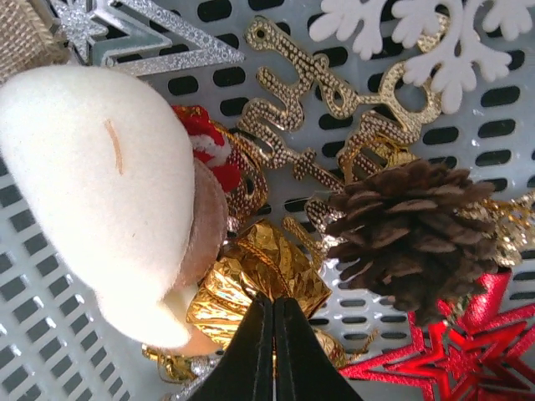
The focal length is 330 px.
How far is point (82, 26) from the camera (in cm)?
9.2
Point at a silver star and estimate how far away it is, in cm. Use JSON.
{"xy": [78, 27], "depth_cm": 9.2}
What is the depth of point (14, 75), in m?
0.093
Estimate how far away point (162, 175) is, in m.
0.081
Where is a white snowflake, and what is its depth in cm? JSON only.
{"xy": [460, 50], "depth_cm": 8.8}
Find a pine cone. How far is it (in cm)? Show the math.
Location: (420, 254)
Edges: (408, 163), (414, 310)
Apparent size = √((414 - 408)² + (310 - 163)²) = 147 px
Actual size ≈ 3.9 cm
Depth = focal length × actual size / apparent size = 330 × 3.9 / 147 = 8.8 cm
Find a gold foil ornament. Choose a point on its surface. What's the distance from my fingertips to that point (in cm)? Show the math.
Where the fingertips would meet: pixel (273, 315), depth ≈ 9.6 cm
Gold foil ornament: pixel (262, 262), depth ≈ 9.7 cm
Ahead = object depth - fingertip depth = 9.7 - 9.6 = 0.1 cm
Right of the fingertips ≈ -0.3 cm
Down from the fingertips ≈ -1.5 cm
Distance = √(ahead² + right² + down²) = √(0.1² + (-0.3)² + (-1.5)²) = 1.5 cm
